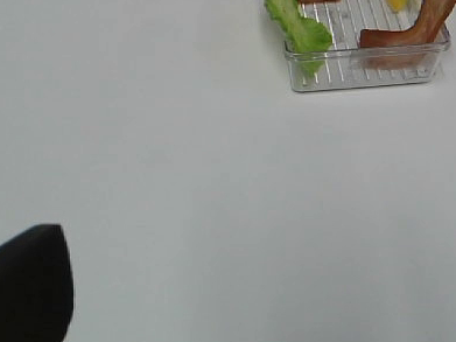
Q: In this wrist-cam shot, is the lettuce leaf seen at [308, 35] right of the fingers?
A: Yes
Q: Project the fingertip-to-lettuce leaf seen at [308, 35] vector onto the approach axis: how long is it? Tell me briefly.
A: Around 381 millimetres forward.
